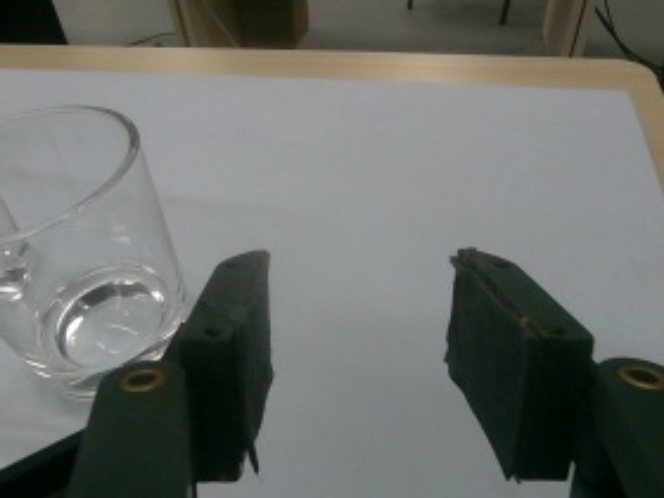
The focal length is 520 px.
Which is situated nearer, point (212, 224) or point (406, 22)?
point (212, 224)

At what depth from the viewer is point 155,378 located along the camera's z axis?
0.231 ft

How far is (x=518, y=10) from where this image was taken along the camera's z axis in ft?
7.008

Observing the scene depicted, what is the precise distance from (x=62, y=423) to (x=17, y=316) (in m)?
0.055

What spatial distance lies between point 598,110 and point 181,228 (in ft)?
0.828

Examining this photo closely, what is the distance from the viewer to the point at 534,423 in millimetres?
74

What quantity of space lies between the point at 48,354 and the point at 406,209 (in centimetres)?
16.9

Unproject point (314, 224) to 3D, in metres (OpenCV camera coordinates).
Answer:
(-0.009, -0.012, 0.255)

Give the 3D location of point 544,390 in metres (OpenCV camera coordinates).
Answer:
(0.029, 0.020, 0.072)

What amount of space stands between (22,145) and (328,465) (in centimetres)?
15.4

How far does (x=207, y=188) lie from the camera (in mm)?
282

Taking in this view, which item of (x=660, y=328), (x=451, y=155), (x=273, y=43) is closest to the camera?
(x=660, y=328)

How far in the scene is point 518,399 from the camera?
7.5cm

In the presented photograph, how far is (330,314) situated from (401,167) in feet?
0.352

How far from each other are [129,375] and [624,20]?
7.799 ft

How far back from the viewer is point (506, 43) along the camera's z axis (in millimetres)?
1924

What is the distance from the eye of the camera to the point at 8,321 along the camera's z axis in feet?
0.500

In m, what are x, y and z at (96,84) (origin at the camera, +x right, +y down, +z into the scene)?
(-0.181, -0.126, 0.389)

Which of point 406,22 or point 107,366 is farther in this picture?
point 406,22

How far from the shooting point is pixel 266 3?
6.372ft

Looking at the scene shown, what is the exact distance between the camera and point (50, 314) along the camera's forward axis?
6.00 inches

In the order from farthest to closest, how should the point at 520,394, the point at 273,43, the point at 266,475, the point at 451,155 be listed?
the point at 273,43, the point at 451,155, the point at 266,475, the point at 520,394

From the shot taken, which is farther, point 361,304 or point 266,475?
point 361,304
